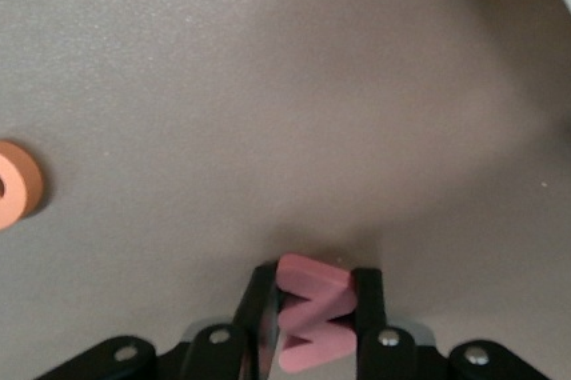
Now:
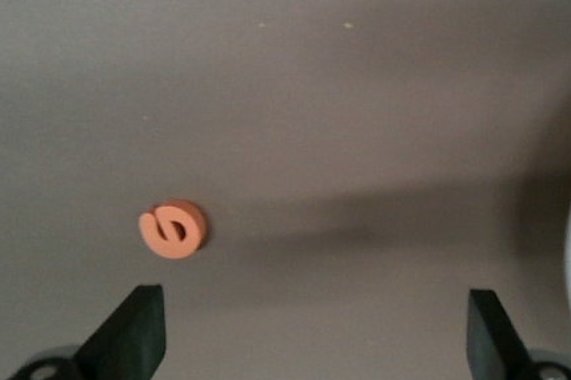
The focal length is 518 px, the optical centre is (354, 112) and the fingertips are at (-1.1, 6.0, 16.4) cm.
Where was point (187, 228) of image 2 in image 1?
[6, 178]
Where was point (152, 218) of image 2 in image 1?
out of view
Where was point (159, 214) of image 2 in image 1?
out of view
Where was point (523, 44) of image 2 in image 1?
out of view
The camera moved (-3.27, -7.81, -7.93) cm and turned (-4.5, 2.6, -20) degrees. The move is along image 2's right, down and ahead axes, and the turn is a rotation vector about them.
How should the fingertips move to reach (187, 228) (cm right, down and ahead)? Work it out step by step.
Match in image 1: (6, 178)
Lens distortion: small
Without the rotation = (6, 178) rotated by (4.5, -2.6, 20) degrees = (-24, 8)
Shift in y = 8 - 228 = -220 px
Pixels from centre = 8 - 112 = -104 px
Depth = (focal length * move down - pixels from centre * move ahead) / shift = (518 * (-7.81) - (-104) * (-7.93)) / (-220) = (-4045.58 - 824.72) / (-220) = -4870.3 / (-220) = 22.1 cm
Right of the camera = (x - centre x) * depth / focal length = (187 - 354) * 22.1 / 518 = -7.1 cm
Down from the camera = (y - centre y) * depth / focal length = (228 - 112) * 22.1 / 518 = 4.9 cm
Offset = (right, down, depth) - fingertips = (-7.1, 4.9, 22.1) - (-1.1, 6.0, 16.4) = (-6.0, -1.1, 5.7) cm
Would the fingertips close on that exact spot? no
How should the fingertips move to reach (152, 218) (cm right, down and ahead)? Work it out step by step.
Match in image 1: out of view, so can't triangulate
Estimated depth ≈ 21.9 cm
Right of the camera = (x - centre x) * depth / focal length = (152 - 354) * 21.9 / 518 = -8.5 cm
Down from the camera = (y - centre y) * depth / focal length = (218 - 112) * 21.9 / 518 = 4.5 cm
Offset = (right, down, depth) - fingertips = (-8.5, 4.5, 21.9) - (-1.1, 6.0, 16.4) = (-7.4, -1.5, 5.5) cm
Would the fingertips close on that exact spot? no
